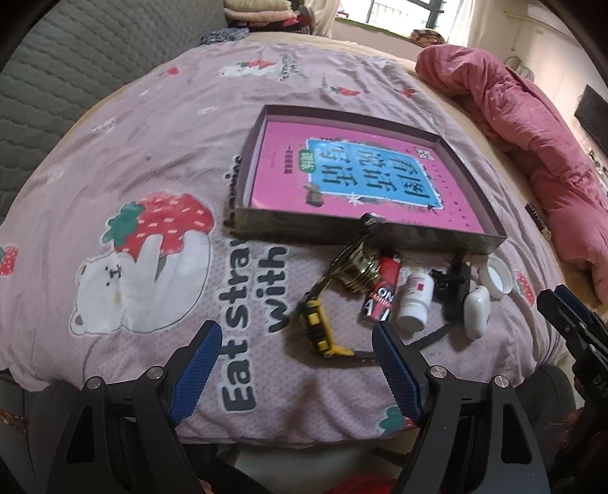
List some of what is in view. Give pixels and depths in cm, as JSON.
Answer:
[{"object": "watch", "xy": [317, 328], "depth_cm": 14.0}]

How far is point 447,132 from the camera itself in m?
0.432

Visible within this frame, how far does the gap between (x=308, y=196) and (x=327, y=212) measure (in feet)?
0.087

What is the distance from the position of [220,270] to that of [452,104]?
1.006m

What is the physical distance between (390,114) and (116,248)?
0.524 metres

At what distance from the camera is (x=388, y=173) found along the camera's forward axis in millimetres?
277

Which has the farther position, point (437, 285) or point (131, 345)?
point (437, 285)

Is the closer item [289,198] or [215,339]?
[215,339]

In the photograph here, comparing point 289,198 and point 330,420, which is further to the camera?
point 289,198

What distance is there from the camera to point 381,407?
0.148 metres

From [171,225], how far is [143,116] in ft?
0.966

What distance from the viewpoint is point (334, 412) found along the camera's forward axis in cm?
14.1

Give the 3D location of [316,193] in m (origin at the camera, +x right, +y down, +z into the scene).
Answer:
(0.013, -0.055, 0.237)

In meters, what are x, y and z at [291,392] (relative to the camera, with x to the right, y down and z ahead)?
(-0.008, 0.101, 0.143)

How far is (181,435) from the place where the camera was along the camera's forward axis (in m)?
0.118

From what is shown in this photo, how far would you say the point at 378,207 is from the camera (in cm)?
23.7

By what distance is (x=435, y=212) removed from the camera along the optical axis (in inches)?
9.80

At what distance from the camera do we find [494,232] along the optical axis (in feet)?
0.743
